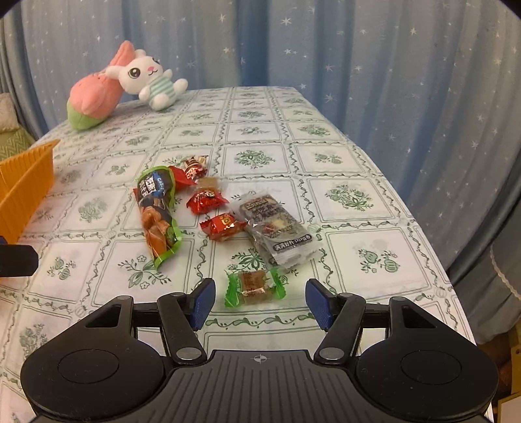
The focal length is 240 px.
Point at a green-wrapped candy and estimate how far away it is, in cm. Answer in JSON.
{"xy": [256, 288], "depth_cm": 16.3}
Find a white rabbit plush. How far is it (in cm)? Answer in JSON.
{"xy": [150, 78], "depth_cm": 44.2}
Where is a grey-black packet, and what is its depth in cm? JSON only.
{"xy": [277, 228], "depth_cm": 19.5}
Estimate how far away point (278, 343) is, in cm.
14.7
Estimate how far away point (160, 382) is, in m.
0.04
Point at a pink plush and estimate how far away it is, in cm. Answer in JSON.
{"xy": [94, 94], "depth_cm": 38.1}
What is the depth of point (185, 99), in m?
0.55
